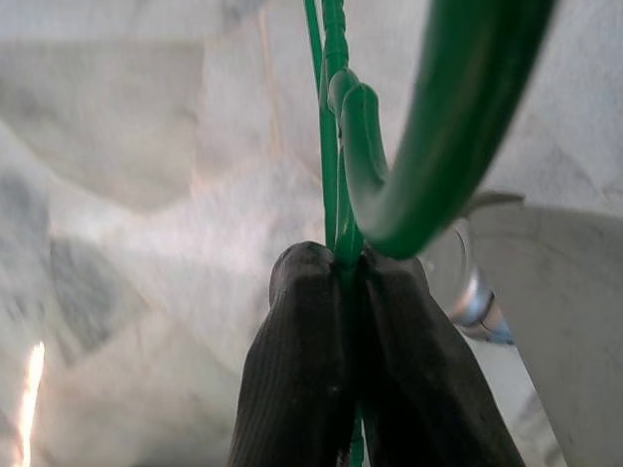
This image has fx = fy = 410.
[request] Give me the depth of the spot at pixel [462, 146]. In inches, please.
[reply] 2.7
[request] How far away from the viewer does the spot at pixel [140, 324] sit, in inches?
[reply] 27.0
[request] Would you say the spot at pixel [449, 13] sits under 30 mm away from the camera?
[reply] No.
